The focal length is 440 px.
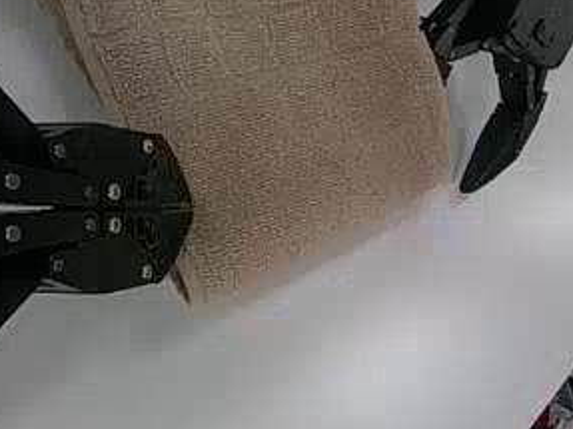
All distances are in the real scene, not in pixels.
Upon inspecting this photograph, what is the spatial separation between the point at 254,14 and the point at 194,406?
21.0 centimetres

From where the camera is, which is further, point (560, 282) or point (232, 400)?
point (560, 282)

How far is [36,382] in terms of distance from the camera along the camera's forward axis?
0.676ft

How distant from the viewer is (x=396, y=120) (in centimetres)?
25.7

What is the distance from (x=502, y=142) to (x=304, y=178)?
0.18m

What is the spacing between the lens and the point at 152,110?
20.8 cm

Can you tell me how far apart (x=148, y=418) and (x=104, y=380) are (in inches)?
1.20

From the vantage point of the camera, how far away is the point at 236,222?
22.6 centimetres

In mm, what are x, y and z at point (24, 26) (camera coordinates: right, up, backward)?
(-114, 83, -202)

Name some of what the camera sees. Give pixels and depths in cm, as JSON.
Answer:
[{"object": "towel", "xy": [306, 138], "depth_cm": 24.3}]

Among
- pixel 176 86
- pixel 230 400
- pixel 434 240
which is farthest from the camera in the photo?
pixel 434 240

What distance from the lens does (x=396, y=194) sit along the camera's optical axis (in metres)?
0.27

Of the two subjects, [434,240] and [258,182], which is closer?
[258,182]

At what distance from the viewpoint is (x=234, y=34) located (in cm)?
22.5

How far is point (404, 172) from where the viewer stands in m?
0.27

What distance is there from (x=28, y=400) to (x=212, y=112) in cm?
15.3

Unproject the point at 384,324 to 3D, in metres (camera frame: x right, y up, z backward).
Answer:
(0.070, -0.079, -0.306)

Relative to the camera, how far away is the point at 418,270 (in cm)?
32.4
